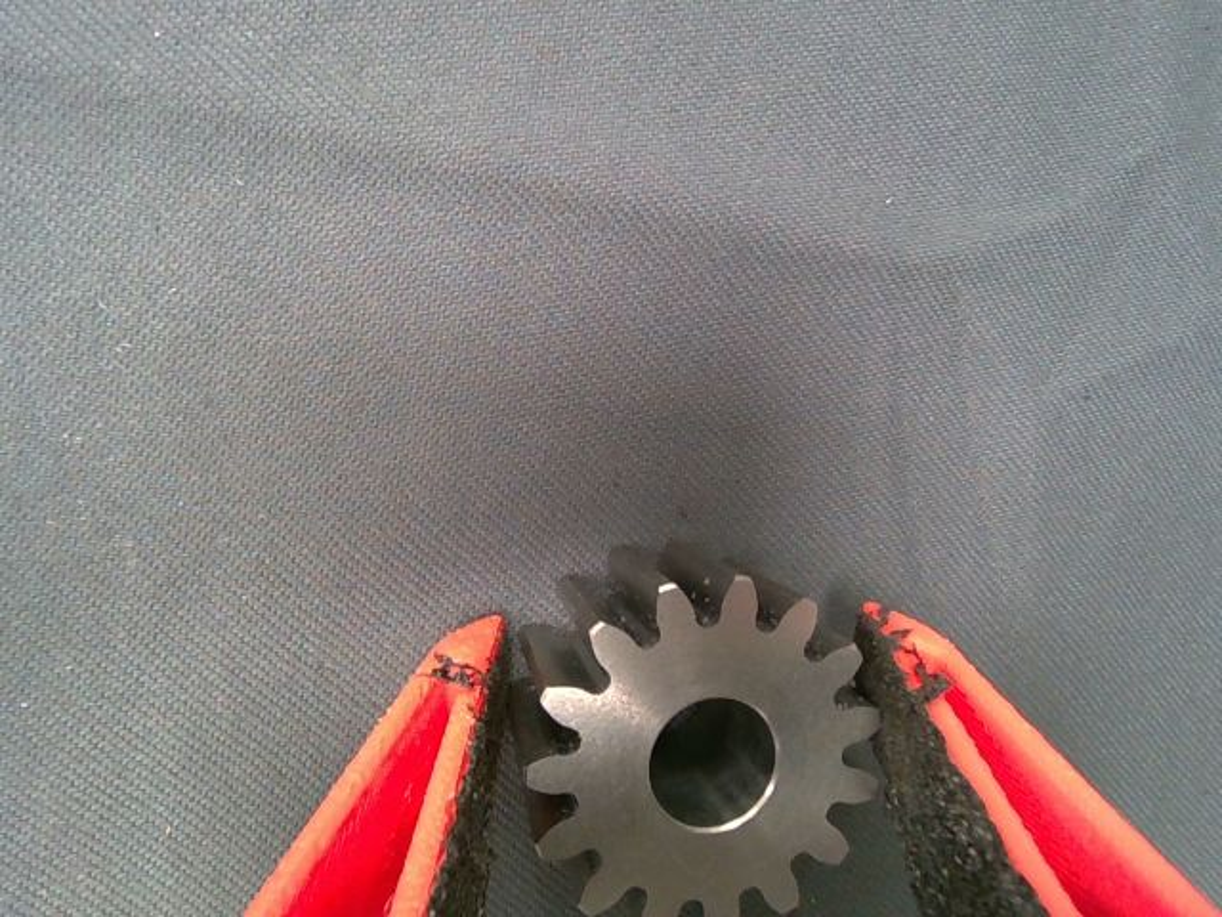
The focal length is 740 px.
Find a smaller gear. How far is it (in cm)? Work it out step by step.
Pixel: (701, 757)
Endpoints: (516, 730), (873, 730)
Span in pixels = 873 - 516 = 357 px
Actual span ~ 4.1 cm
Depth = focal length * actual span / span in pixels = 740 * 4.1 / 357 = 8.5 cm
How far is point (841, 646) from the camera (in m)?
0.083
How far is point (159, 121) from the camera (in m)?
0.086
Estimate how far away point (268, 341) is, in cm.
9.1
